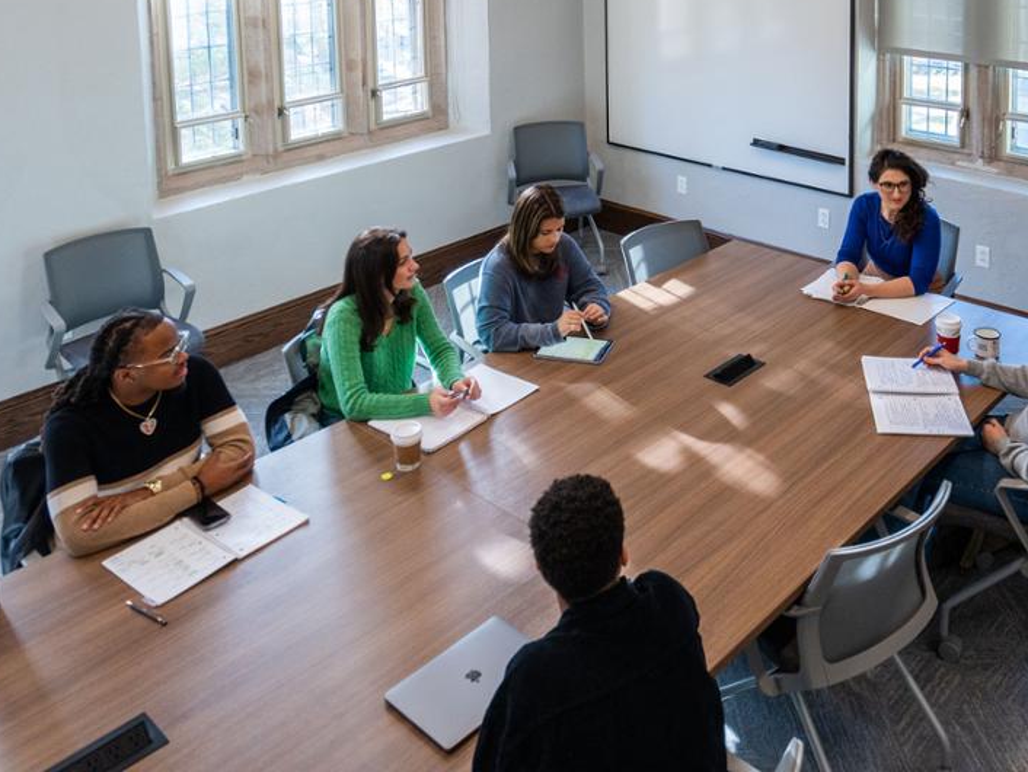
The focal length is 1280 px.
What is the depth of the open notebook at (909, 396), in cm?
410.5
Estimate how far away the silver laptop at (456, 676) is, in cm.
273.8
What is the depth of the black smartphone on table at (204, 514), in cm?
335.0
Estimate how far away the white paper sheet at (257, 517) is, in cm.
334.6
